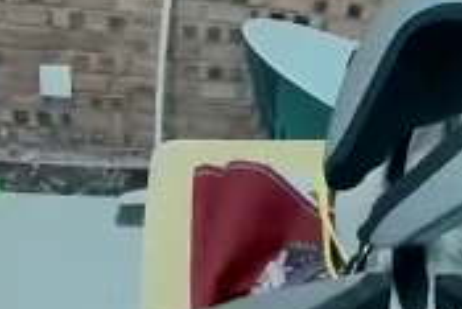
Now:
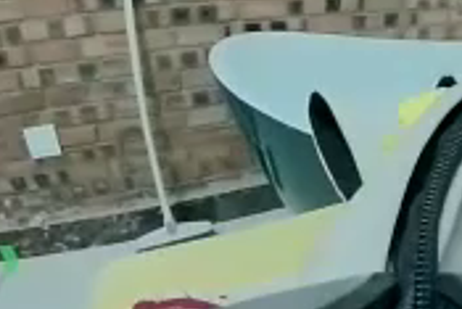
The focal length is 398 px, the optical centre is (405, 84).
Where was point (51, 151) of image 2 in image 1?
[61, 92]
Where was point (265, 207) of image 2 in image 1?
hidden
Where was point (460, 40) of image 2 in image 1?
out of view
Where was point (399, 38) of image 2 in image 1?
hidden
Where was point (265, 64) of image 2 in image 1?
[284, 51]
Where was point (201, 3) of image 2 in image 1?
out of view
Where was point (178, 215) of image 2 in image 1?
hidden
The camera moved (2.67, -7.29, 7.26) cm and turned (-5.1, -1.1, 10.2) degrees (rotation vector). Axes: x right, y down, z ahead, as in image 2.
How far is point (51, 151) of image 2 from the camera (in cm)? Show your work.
Match in image 1: (61, 92)
Lens distortion: too large to triangulate
Depth ~ 86.5 cm
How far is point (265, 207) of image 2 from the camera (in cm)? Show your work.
Match in image 1: hidden, so can't triangulate
Depth ~ 125.8 cm
